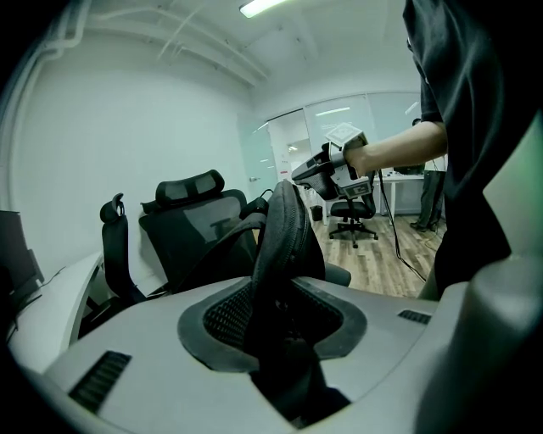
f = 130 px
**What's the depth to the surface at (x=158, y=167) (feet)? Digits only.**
3.7

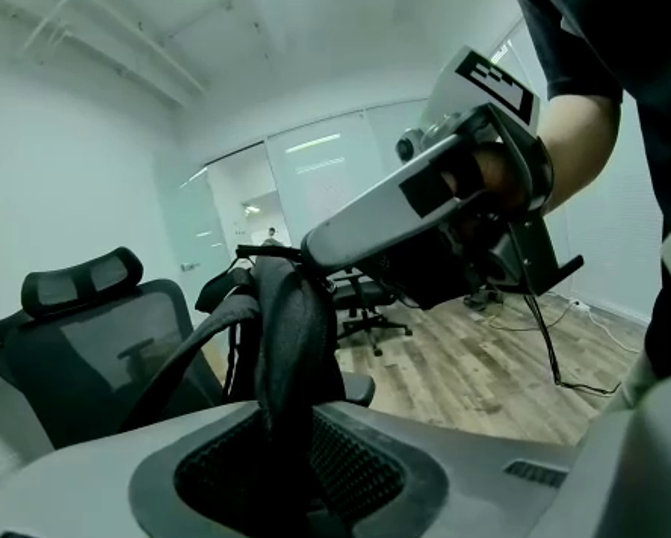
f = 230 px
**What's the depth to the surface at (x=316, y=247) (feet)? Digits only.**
0.4

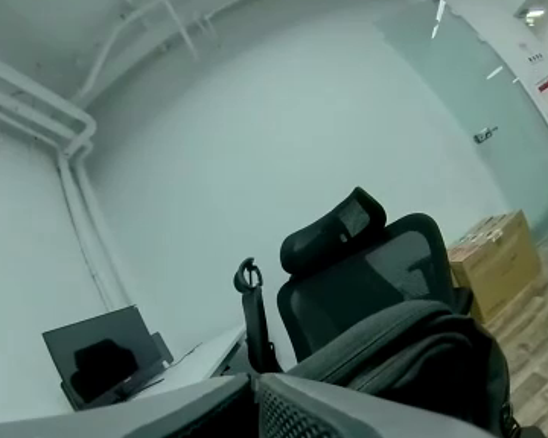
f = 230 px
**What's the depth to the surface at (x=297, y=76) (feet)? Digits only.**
6.4

